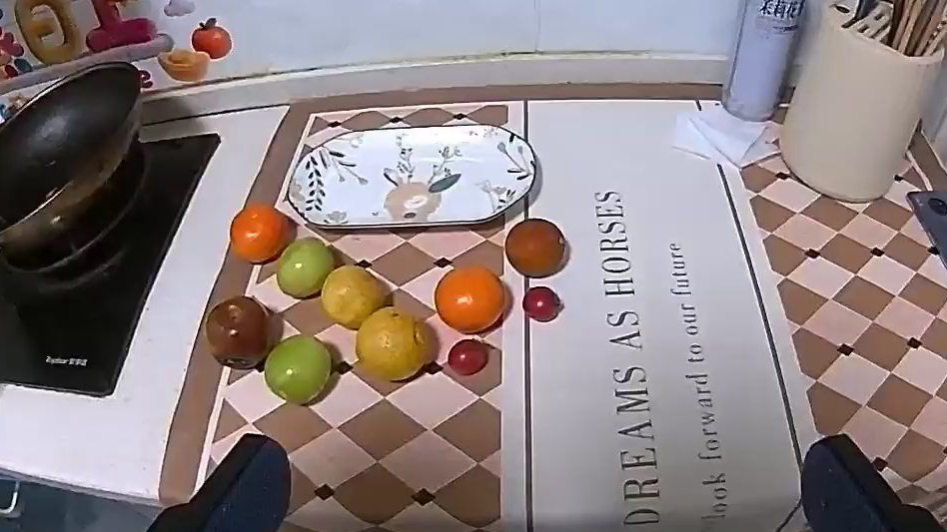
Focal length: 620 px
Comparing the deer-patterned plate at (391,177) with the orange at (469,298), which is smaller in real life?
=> the orange
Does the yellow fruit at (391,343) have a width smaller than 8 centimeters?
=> yes
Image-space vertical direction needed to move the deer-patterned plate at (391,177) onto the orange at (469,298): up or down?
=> down
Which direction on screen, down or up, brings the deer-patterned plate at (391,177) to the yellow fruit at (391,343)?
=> down
